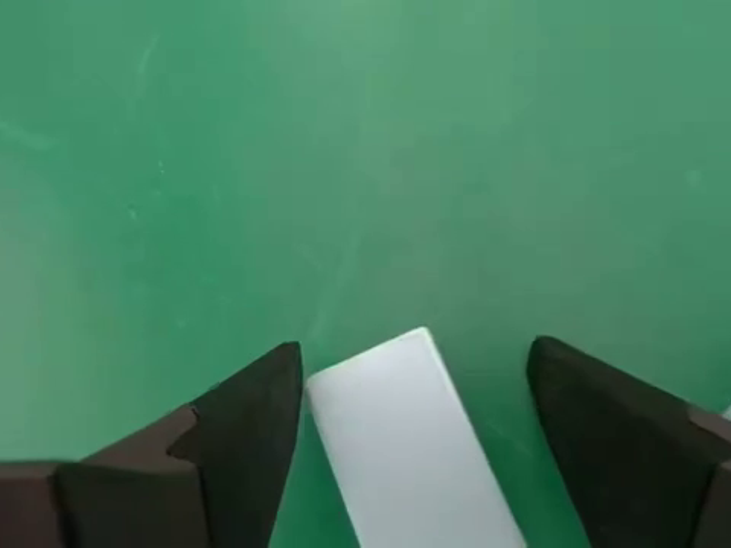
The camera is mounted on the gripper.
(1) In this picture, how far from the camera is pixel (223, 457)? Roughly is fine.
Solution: 6 centimeters
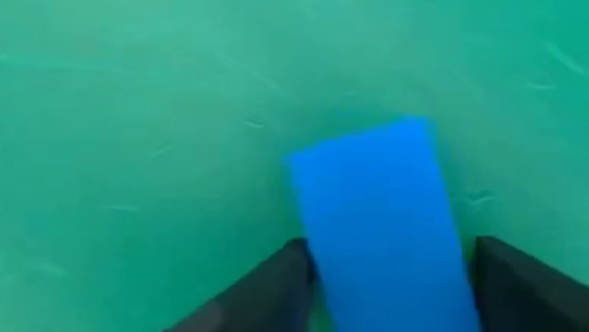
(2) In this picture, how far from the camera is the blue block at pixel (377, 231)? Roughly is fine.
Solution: 10 centimeters
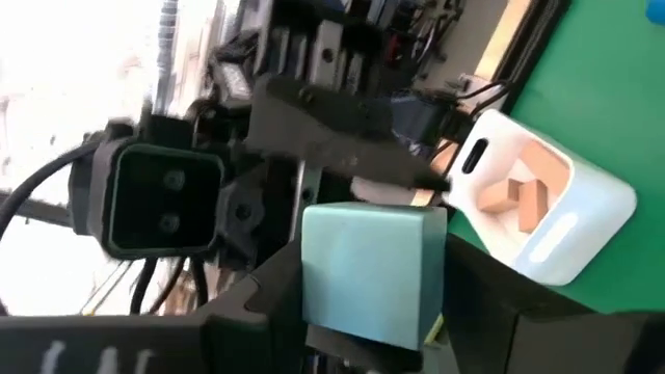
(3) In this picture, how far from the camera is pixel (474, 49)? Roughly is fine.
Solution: 251 centimeters
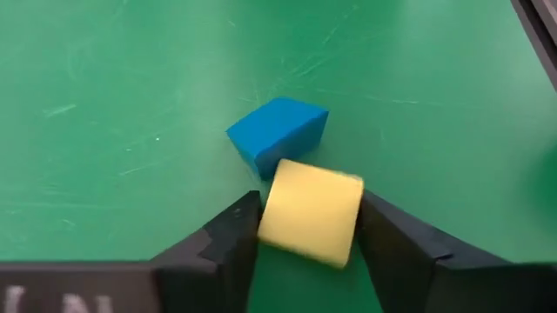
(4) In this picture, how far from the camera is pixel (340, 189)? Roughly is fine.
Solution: 9 centimeters
